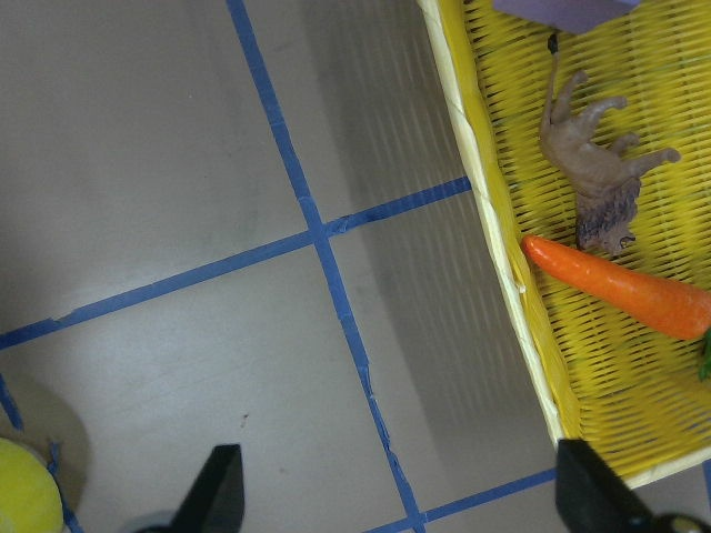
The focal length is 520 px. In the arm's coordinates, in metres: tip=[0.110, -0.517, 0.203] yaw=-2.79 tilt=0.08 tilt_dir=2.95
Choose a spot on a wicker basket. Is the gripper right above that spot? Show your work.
Wicker basket: pixel (618, 388)
Going straight down, the gripper lands at: (357, 310)
Gap right in the picture: about 0.185 m
Gap up in the picture: about -0.062 m
Picture right, in the arm's axes = (cos(yaw), sin(yaw)) = (cos(-2.79), sin(-2.79)) = (-0.939, -0.344)
Picture up, in the arm's axes = (-sin(yaw), cos(yaw)) = (0.344, -0.939)
Move = gap right * picture right + gap up * picture up = 0.185 * (-0.939, -0.344) + (-0.062) * (0.344, -0.939) = (-0.195, -0.005) m
Target = tip + move = (0.110, -0.517) + (-0.195, -0.005) = (-0.085, -0.522) m
Distance to move = sqrt((-0.195)^2 + (-0.005)^2) = 0.195 m
Lined up (within 0.02 m)? 0.195 >= 0.02, so no
